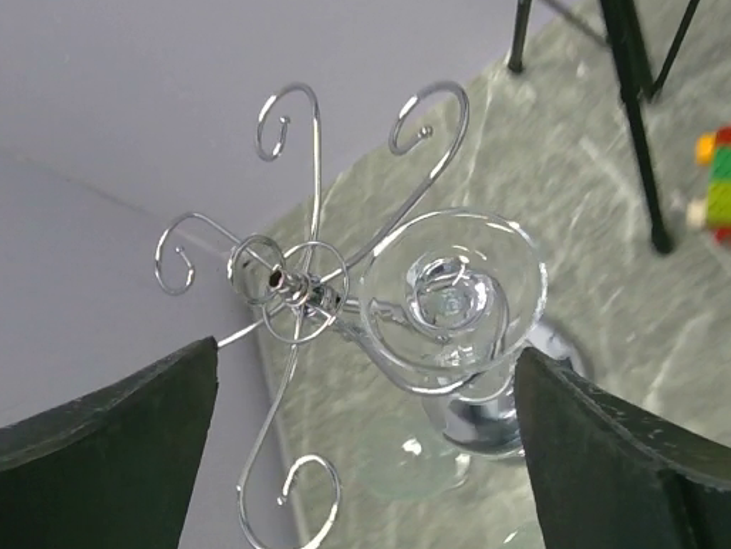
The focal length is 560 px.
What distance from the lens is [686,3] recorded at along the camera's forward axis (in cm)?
56.6

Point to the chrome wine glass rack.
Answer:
[290, 283]

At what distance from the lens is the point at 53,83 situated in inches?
23.03

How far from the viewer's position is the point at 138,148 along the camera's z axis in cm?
67.8

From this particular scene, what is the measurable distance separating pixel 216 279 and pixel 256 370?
154 mm

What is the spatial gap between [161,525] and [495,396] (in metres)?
0.449

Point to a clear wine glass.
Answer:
(454,300)

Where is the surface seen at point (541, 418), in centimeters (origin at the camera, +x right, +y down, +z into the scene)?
(3.9, 3.2, 12.1)

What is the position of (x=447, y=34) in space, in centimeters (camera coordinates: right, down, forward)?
(9.5, -27.6, 64.4)

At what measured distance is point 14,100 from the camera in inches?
23.26

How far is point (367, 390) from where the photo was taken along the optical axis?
638 millimetres

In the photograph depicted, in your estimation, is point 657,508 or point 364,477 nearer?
point 657,508

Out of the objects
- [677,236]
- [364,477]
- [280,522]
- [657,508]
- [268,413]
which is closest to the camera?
[657,508]

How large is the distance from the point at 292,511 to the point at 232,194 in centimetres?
42.1

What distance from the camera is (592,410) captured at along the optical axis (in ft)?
0.313

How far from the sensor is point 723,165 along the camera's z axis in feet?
1.471

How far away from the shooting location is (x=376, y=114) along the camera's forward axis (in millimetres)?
716

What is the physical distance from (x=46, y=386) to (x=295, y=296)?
0.361m

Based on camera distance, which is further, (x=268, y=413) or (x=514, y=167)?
(x=268, y=413)
